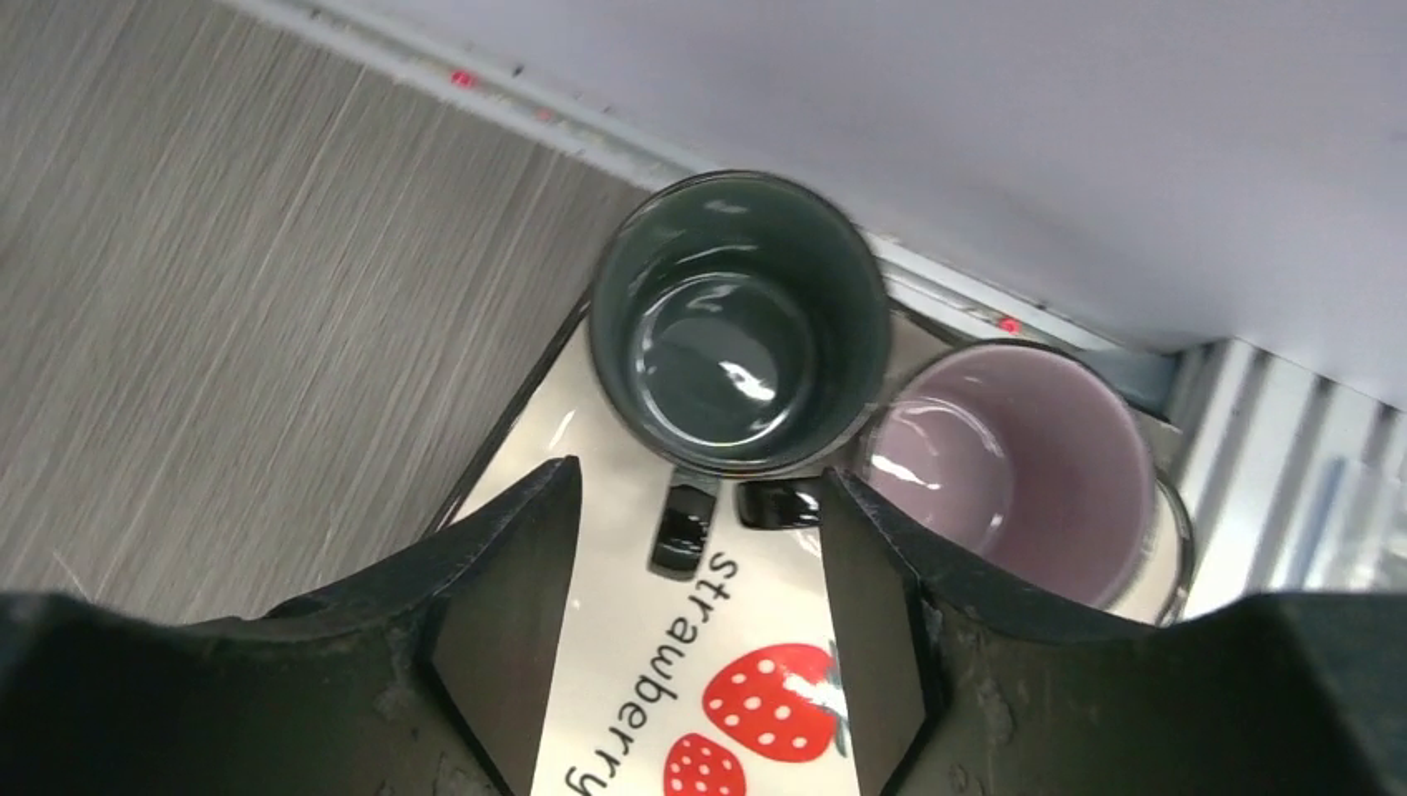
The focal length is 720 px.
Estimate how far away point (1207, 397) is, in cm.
31.2
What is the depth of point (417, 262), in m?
0.296
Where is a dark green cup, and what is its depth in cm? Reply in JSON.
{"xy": [740, 305], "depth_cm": 28.9}
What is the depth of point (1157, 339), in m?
0.338
